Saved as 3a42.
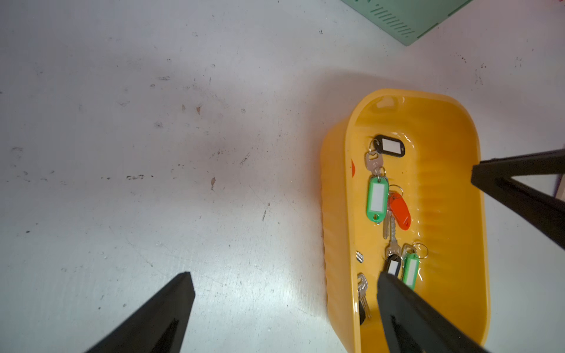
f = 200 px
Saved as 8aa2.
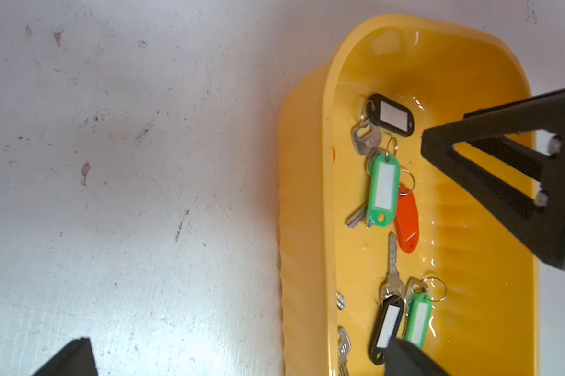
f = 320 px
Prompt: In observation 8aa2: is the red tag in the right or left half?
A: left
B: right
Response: B

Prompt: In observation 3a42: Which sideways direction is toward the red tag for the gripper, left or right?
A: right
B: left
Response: A

